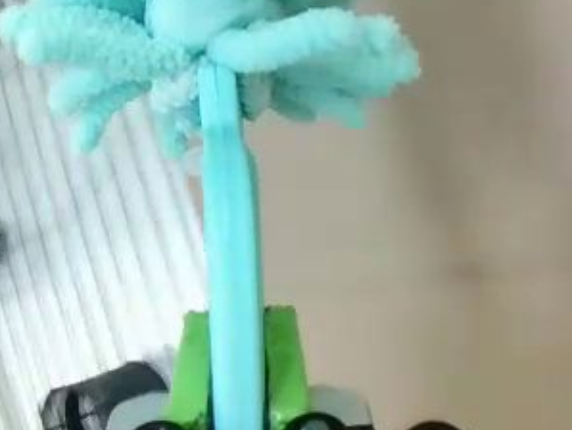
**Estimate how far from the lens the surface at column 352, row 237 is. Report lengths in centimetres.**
approximately 38 cm

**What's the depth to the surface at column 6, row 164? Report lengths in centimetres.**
approximately 69 cm

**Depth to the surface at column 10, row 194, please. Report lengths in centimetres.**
approximately 69 cm

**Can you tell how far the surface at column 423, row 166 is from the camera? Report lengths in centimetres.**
approximately 36 cm

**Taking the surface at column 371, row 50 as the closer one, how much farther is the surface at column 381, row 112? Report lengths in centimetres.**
approximately 24 cm

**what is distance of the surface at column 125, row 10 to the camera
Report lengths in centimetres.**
approximately 13 cm

